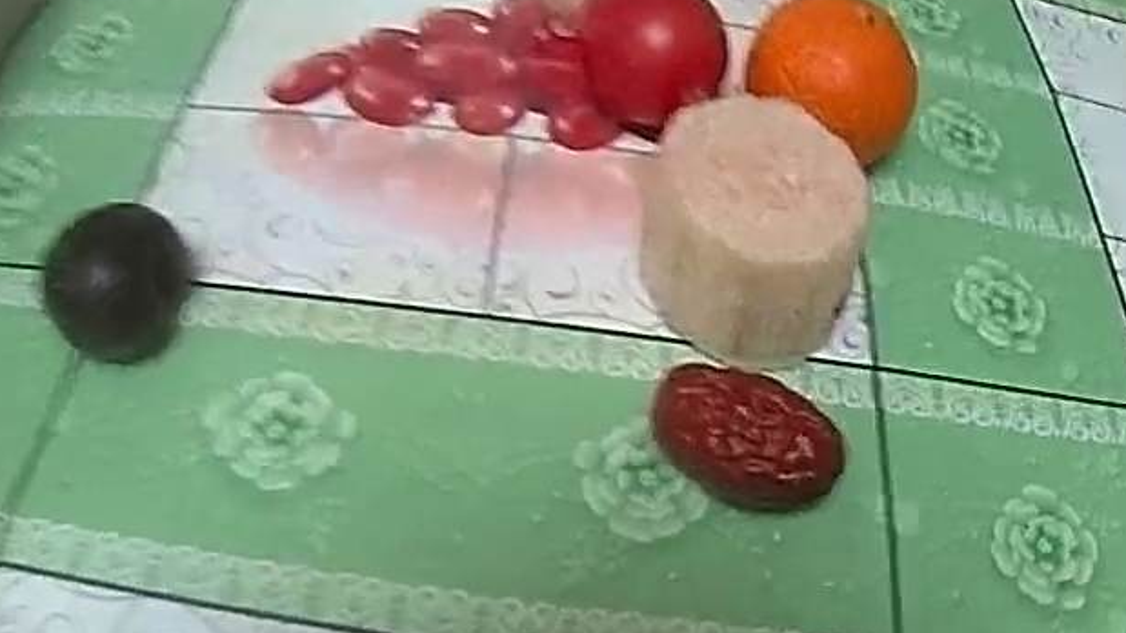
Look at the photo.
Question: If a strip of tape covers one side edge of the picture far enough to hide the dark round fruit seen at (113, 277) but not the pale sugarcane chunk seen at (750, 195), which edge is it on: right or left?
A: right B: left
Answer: B

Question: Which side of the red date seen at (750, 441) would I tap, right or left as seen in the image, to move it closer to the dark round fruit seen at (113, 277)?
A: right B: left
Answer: A

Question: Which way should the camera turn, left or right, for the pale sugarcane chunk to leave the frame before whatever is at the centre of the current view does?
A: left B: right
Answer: A

